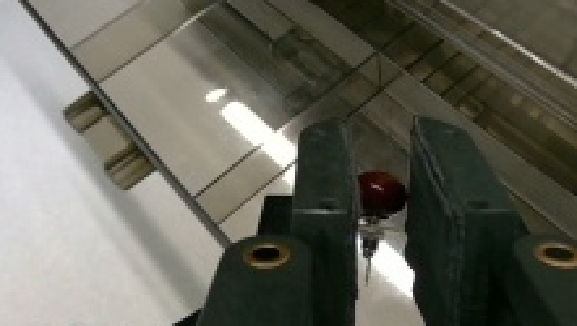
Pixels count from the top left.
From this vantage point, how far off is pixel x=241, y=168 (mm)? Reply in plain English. The distance from the camera to pixel x=241, y=168 is 251 mm.
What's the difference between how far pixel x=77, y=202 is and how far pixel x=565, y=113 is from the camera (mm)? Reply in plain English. Subtracting the depth of pixel x=565, y=113 from that of pixel x=77, y=202 gives 139 mm.
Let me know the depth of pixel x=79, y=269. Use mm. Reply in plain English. The range from the camera to pixel x=79, y=269 is 237 mm.
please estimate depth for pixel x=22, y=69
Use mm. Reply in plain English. Pixel x=22, y=69 is at a depth of 306 mm.
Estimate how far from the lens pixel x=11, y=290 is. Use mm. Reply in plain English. Along the camera's viewing axis, pixel x=11, y=290 is 237 mm out.
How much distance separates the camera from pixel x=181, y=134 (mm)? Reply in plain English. Seen from the camera, pixel x=181, y=134 lies at a depth of 266 mm.
